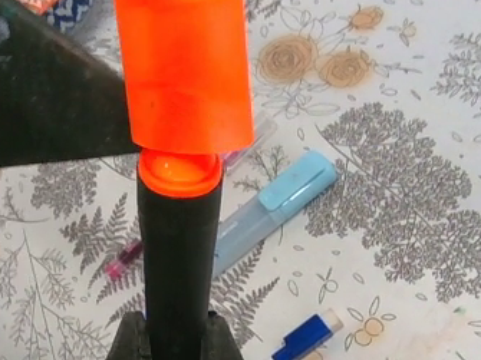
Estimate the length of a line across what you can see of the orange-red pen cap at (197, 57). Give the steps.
True span ≈ 2.1 cm
Edge pixels: (123, 64), (247, 53)
Span in the image = √((247 - 123)² + (64 - 53)²) = 124 px
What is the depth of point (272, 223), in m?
0.32
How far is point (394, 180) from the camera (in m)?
0.32
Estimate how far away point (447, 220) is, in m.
0.30
